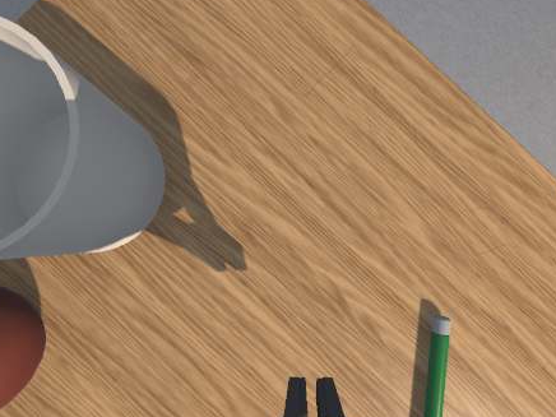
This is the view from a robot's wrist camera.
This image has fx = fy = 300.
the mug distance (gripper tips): 0.20 m
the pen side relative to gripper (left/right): Right
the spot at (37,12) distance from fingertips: 0.26 m
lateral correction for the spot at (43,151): Left
